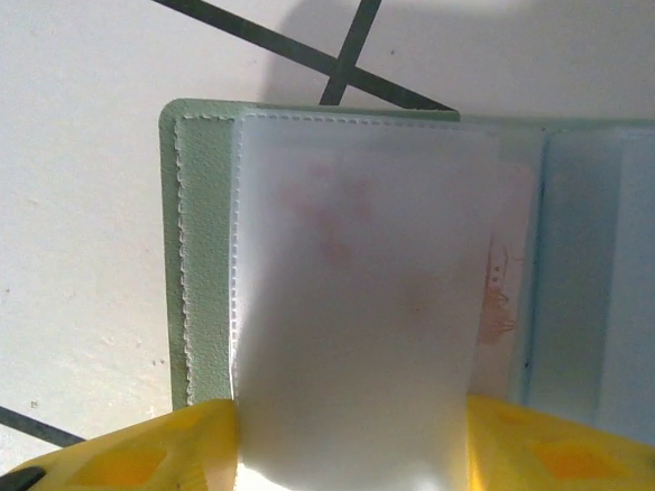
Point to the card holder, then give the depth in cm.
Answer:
[201,263], 9.4 cm

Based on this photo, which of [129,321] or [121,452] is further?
[129,321]

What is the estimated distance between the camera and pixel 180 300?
9.4cm

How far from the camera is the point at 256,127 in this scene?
8.3 cm

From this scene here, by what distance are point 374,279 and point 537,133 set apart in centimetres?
4.7

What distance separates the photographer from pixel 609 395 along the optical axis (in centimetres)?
9.4

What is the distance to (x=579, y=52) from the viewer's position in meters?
0.09

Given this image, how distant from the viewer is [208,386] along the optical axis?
9.5 centimetres

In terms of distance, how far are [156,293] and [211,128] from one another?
38 millimetres

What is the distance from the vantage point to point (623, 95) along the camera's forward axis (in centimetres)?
9.3

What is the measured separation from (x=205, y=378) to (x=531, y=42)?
0.10 metres

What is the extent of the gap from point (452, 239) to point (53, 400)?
9.5 centimetres

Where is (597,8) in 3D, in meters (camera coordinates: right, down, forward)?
(0.056, -0.049, 0.092)

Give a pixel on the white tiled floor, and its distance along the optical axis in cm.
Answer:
[66, 209], 9.7 cm

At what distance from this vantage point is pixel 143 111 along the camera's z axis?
0.10 meters

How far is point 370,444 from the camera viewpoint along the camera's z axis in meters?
0.09

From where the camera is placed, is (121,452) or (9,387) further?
(9,387)

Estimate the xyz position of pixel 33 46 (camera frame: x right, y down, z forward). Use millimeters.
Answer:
(-62, -42, 95)

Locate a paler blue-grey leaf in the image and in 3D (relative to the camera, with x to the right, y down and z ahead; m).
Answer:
[638,286], at (0.066, 0.009, 0.092)

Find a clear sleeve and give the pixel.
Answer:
(351,320)
